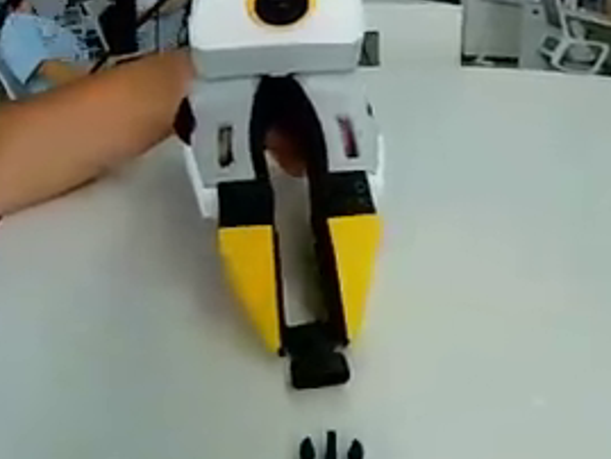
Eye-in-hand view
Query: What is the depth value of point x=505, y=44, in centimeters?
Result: 403.6 cm
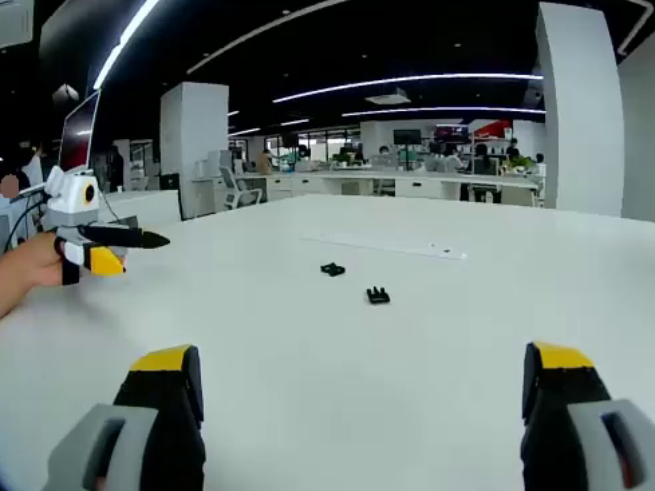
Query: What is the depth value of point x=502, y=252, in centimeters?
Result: 36.6 cm
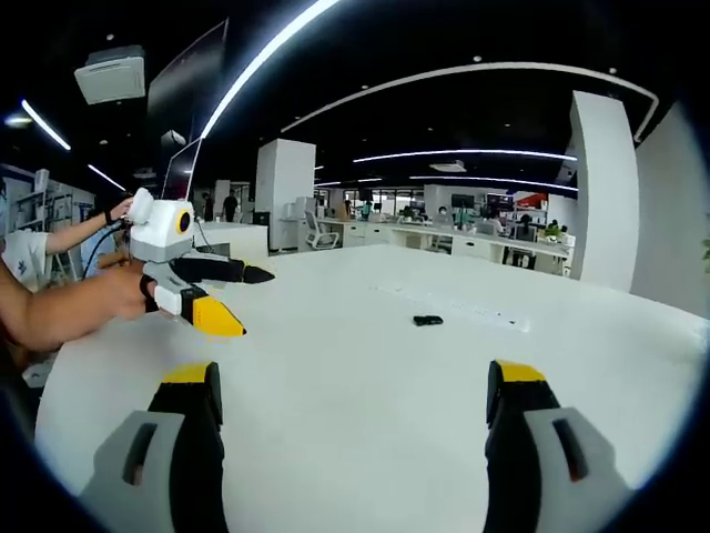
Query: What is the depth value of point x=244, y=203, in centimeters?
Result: 520.8 cm
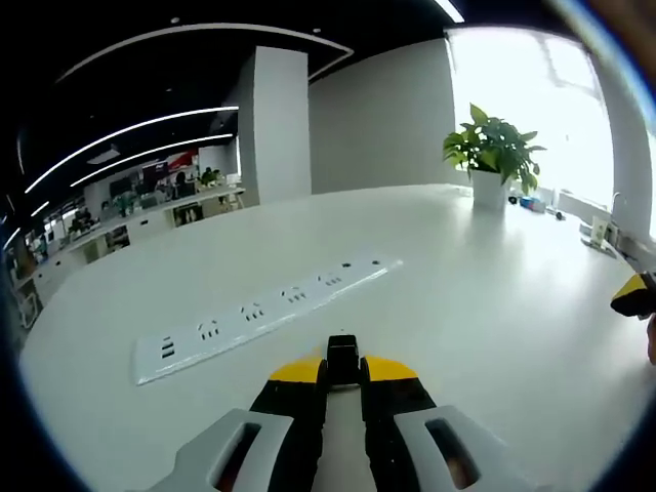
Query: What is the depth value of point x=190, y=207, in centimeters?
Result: 321.1 cm
